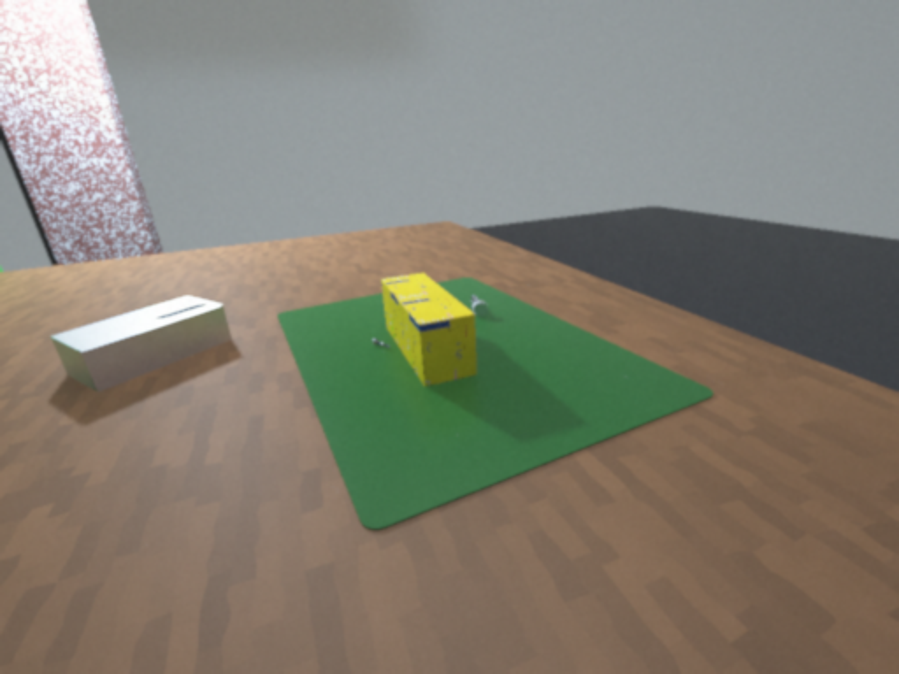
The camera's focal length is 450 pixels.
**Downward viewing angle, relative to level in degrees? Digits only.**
23

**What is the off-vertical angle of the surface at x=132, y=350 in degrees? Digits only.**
0

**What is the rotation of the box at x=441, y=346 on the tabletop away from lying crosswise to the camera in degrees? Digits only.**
70

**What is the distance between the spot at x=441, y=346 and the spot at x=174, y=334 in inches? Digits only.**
11.9

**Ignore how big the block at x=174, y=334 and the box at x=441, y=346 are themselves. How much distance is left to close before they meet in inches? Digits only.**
7.3

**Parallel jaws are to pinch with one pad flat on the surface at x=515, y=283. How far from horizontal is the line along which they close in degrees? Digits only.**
90

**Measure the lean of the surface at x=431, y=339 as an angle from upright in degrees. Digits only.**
1

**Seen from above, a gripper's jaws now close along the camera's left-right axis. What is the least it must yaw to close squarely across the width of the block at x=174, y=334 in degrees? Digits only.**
35

